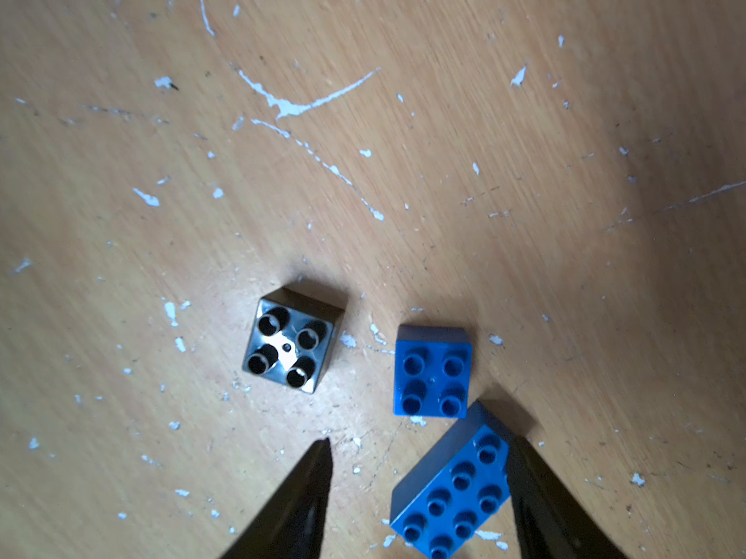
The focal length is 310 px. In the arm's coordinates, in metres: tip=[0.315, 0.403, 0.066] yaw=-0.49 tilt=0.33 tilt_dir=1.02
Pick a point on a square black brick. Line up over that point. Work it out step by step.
Square black brick: at (292, 341)
Where the gripper would land: (411, 398)
Error right in the image: about -0.049 m
Error up in the image: about 0.022 m
Image right, in the arm's axes = (cos(yaw), sin(yaw)) = (cos(-0.49), sin(-0.49)) = (0.882, -0.471)
Image up, in the arm's axes = (-sin(yaw), cos(yaw)) = (0.471, 0.882)
Move = error right * image right + error up * image up = -0.049 * (0.882, -0.471) + 0.022 * (0.471, 0.882) = (-0.033, 0.042) m
New position = tip + move = (0.315, 0.403) + (-0.033, 0.042) = (0.282, 0.445) m
Length of the move = sqrt((-0.033)^2 + 0.042^2) = 0.053 m
Lined up already (within 0.02 m)? 0.053 >= 0.02, so no
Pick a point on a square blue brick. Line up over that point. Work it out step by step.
Square blue brick: at (430, 373)
Where the gripper would land: (411, 398)
Error right in the image: about 0.007 m
Error up in the image: about 0.010 m
Image right, in the arm's axes = (cos(yaw), sin(yaw)) = (cos(-0.49), sin(-0.49)) = (0.882, -0.471)
Image up, in the arm's axes = (-sin(yaw), cos(yaw)) = (0.471, 0.882)
Move = error right * image right + error up * image up = 0.007 * (0.882, -0.471) + 0.010 * (0.471, 0.882) = (0.011, 0.006) m
New position = tip + move = (0.315, 0.403) + (0.011, 0.006) = (0.326, 0.409) m
Length of the move = sqrt(0.011^2 + 0.006^2) = 0.013 m
Lined up already (within 0.02 m)? 0.013 < 0.02, so yes
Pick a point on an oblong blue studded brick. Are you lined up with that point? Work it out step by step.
Oblong blue studded brick: at (452, 488)
Where the gripper would land: (411, 398)
Error right in the image: about 0.018 m
Error up in the image: about -0.039 m
Image right, in the arm's axes = (cos(yaw), sin(yaw)) = (cos(-0.49), sin(-0.49)) = (0.882, -0.471)
Image up, in the arm's axes = (-sin(yaw), cos(yaw)) = (0.471, 0.882)
Move = error right * image right + error up * image up = 0.018 * (0.882, -0.471) + (-0.039) * (0.471, 0.882) = (-0.002, -0.043) m
New position = tip + move = (0.315, 0.403) + (-0.002, -0.043) = (0.313, 0.360) m
Length of the move = sqrt((-0.002)^2 + (-0.043)^2) = 0.043 m
Lined up (within 0.02 m)? 0.043 >= 0.02, so no
